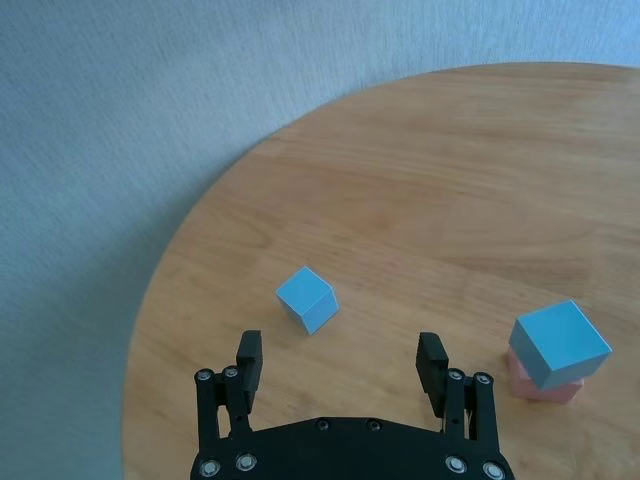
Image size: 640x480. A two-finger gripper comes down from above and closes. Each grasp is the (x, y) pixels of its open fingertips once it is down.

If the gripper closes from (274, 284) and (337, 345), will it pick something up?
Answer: Yes

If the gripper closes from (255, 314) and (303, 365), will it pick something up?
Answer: No

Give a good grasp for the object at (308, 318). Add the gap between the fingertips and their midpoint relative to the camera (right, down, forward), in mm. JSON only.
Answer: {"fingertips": [[283, 331], [335, 284]], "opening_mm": 53, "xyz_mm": [-4, 47, 295]}

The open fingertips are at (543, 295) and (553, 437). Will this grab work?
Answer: Yes

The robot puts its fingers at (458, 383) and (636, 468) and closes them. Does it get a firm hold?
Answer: No

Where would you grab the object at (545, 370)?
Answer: [[522, 312], [579, 415]]

